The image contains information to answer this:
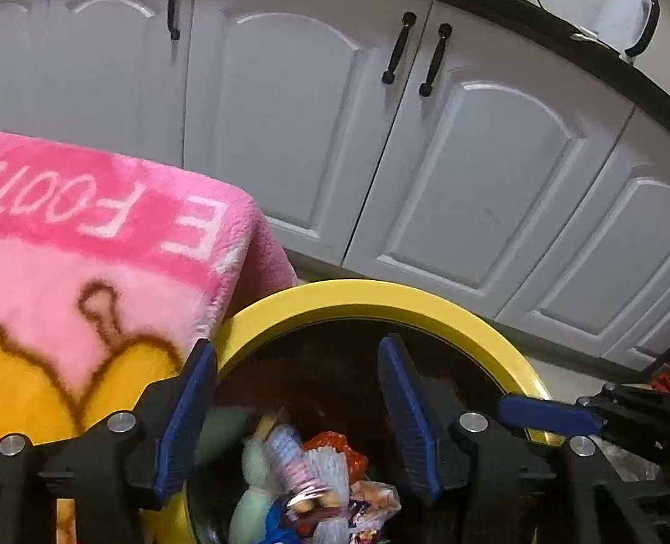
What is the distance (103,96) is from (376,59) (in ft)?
1.93

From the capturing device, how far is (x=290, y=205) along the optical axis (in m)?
0.79

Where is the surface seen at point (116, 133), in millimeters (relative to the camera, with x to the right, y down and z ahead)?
(-490, -316, 735)

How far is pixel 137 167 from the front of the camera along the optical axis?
0.23 metres

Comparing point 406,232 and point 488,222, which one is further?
point 406,232

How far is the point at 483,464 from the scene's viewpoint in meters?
0.07

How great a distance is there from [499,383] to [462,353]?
3.9cm

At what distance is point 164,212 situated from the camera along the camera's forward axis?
21.1 cm

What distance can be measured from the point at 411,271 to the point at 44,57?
100.3 cm

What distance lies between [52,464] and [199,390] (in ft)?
0.14

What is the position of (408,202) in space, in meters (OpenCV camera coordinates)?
(0.141, -0.131, 0.721)

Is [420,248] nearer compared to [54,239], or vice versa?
[54,239]

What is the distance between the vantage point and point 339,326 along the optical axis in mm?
281

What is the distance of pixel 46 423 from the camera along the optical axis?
112 mm

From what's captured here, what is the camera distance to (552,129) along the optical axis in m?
0.55

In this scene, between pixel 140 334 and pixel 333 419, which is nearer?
pixel 140 334

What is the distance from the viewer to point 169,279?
0.18 m
